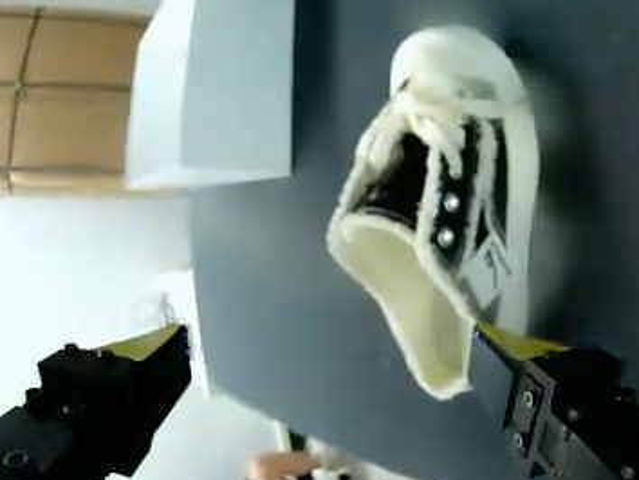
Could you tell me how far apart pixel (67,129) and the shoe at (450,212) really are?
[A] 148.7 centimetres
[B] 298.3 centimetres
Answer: [A]
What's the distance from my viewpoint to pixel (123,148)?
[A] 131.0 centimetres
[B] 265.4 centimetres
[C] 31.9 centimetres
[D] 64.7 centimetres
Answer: [A]
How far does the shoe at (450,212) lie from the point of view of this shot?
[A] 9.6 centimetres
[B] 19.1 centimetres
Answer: [B]
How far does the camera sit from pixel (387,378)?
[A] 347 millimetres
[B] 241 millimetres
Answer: [A]
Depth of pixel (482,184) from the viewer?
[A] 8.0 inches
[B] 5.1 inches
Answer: [A]
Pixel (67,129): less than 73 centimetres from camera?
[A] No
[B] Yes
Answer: [A]
